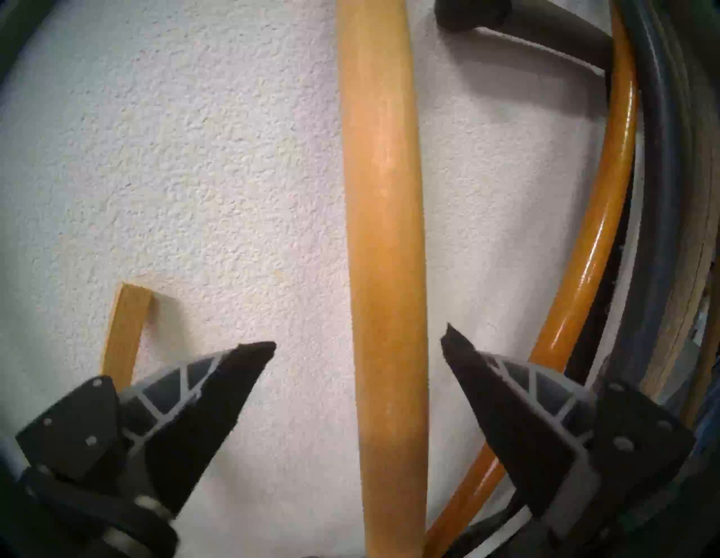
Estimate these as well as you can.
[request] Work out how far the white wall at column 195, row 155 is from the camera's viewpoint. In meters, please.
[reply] Approx. 0.151m.
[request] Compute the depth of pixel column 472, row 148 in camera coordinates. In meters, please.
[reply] Approx. 0.196m.
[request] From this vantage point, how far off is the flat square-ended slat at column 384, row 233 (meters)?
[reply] Approx. 0.096m.
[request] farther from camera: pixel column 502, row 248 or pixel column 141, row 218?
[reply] Pixel column 502, row 248.
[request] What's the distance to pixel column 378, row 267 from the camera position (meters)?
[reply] Approx. 0.095m.
